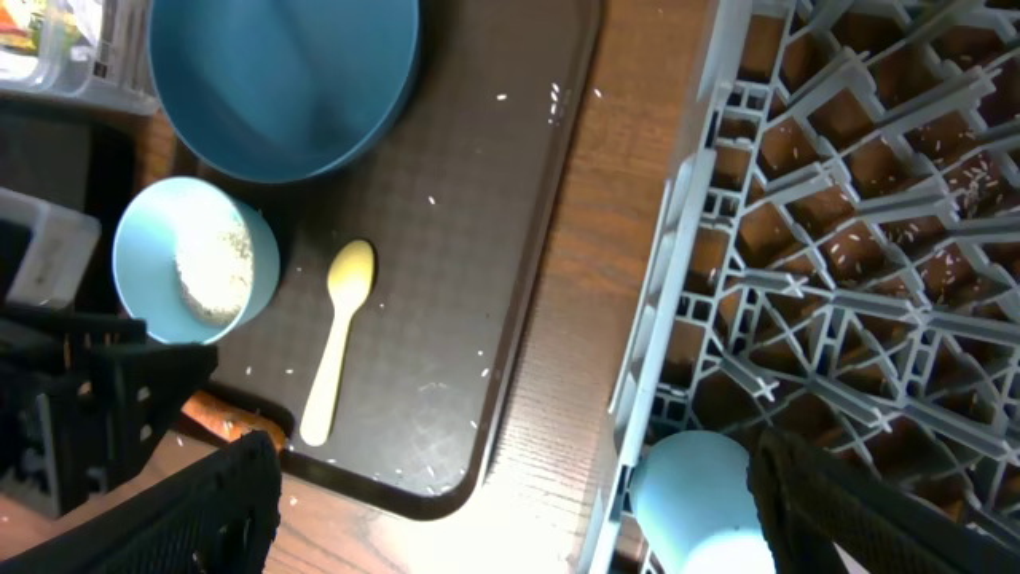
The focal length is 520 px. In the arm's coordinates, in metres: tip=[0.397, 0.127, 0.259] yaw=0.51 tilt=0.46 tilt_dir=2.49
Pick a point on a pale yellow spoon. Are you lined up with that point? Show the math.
Pale yellow spoon: pixel (353, 270)
Spot straight below the gripper: (582, 332)
Error right in the image ≈ -0.166 m
Error up in the image ≈ 0.044 m
Image right, in the arm's axes = (cos(yaw), sin(yaw)) = (cos(0.51), sin(0.51)) = (0.873, 0.488)
Image up, in the arm's axes = (-sin(yaw), cos(yaw)) = (-0.488, 0.873)
Move = error right · image right + error up · image up = -0.166 · (0.873, 0.488) + 0.044 · (-0.488, 0.873) = (-0.166, -0.043) m
Target = tip + move = (0.397, 0.127) + (-0.166, -0.043) = (0.231, 0.084) m
Length of the move = √((-0.166)² + (-0.043)²) = 0.171 m
Lined up (within 0.02 m)? 0.171 ≥ 0.02, so no
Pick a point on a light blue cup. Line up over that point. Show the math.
Light blue cup: pixel (182, 204)
Spot straight below the gripper: (582, 332)
Error right in the image ≈ -0.291 m
Error up in the image ≈ 0.090 m
Image right, in the arm's axes = (cos(yaw), sin(yaw)) = (cos(0.51), sin(0.51)) = (0.873, 0.488)
Image up, in the arm's axes = (-sin(yaw), cos(yaw)) = (-0.488, 0.873)
Move = error right · image right + error up · image up = -0.291 · (0.873, 0.488) + 0.090 · (-0.488, 0.873) = (-0.298, -0.063) m
Target = tip + move = (0.397, 0.127) + (-0.298, -0.063) = (0.099, 0.064) m
Length of the move = √((-0.298)² + (-0.063)²) = 0.305 m
Lined up to begin with (within 0.02 m)? 0.305 ≥ 0.02, so no
